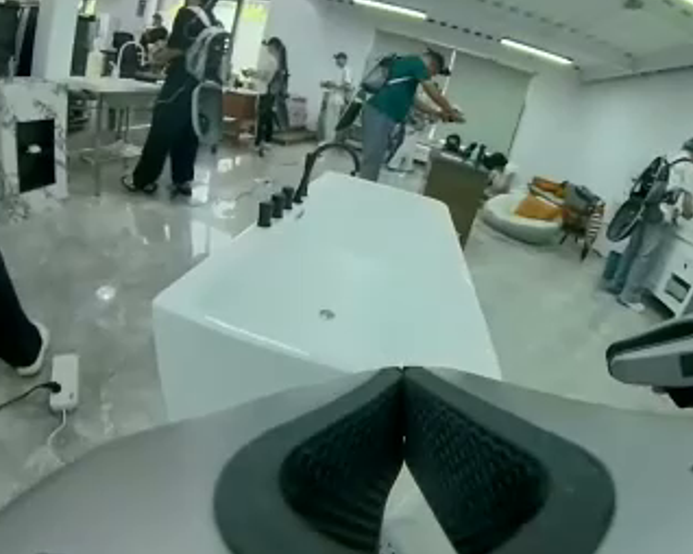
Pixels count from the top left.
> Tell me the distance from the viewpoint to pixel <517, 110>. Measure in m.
4.27 m
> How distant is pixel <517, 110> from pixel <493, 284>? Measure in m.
3.62 m
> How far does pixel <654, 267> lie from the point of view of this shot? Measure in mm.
2479 mm
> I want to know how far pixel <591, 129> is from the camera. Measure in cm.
423 cm
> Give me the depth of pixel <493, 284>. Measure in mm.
2388 mm
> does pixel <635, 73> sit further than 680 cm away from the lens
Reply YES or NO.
NO
